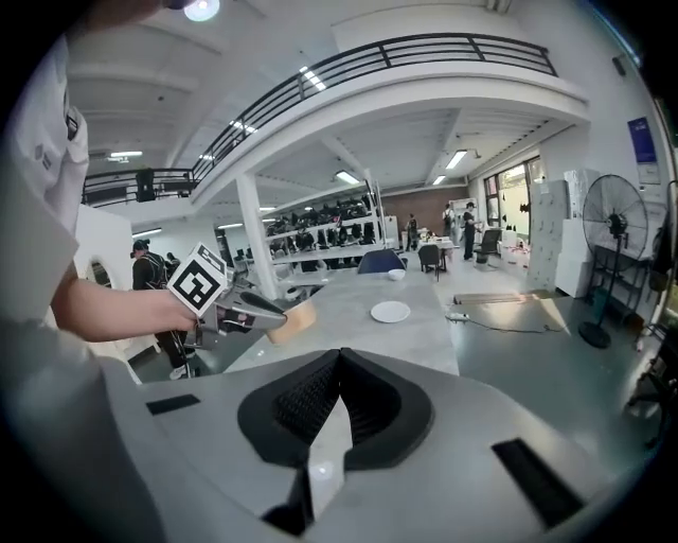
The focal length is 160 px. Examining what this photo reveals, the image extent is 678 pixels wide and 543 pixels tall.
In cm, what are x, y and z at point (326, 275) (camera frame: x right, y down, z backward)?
(-25.5, 12.0, -280.0)

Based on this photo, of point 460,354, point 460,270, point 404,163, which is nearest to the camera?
point 460,354

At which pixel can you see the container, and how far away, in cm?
(293, 319), 29.2 cm

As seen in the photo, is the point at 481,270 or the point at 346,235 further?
the point at 481,270

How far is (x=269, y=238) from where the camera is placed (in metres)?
2.562

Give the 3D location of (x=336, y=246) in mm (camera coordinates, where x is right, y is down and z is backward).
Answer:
(-88, -388, -2826)

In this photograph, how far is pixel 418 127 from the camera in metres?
2.071

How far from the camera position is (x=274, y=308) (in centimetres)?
28.4

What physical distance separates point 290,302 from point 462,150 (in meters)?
4.341

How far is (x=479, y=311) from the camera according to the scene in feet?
4.702

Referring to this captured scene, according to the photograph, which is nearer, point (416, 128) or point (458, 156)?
point (416, 128)

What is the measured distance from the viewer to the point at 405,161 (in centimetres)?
353.8

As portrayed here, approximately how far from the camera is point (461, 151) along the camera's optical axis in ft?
7.309

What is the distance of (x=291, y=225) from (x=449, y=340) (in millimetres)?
2882

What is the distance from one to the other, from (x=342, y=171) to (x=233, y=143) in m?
2.430

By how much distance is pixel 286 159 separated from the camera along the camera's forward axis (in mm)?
2731

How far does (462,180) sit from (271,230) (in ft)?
19.927

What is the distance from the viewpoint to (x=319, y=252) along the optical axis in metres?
2.620
